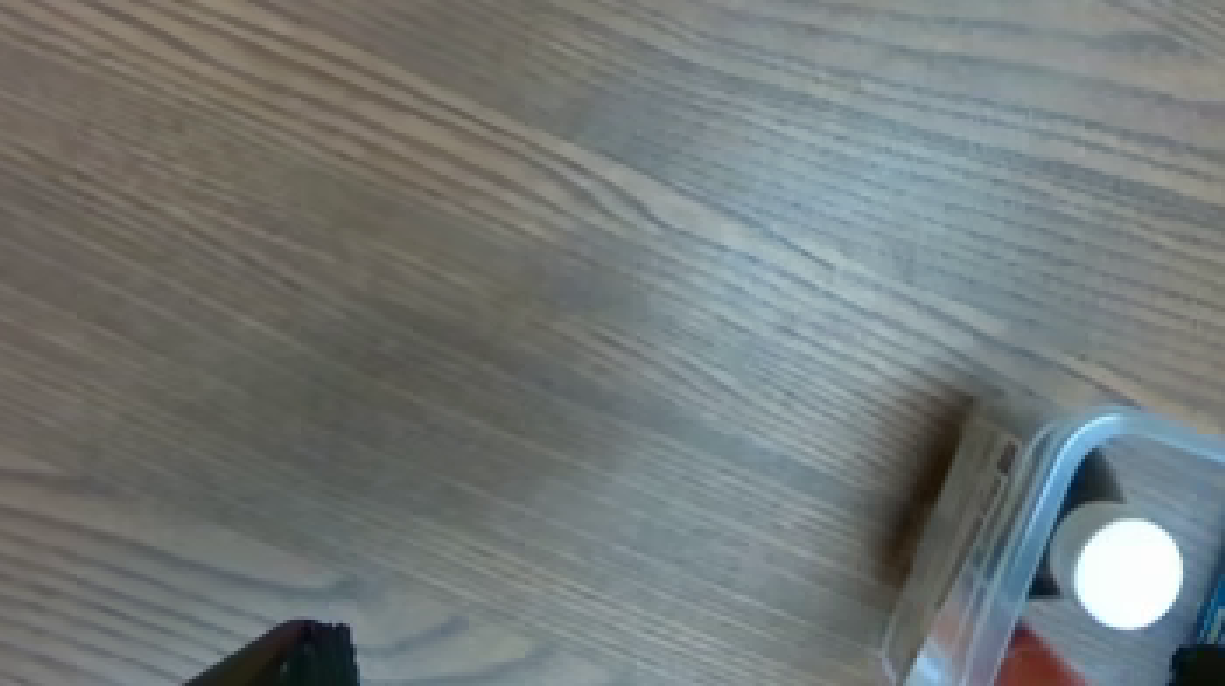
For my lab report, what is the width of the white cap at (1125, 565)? 2.9 cm
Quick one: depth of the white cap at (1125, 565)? 29.4 cm
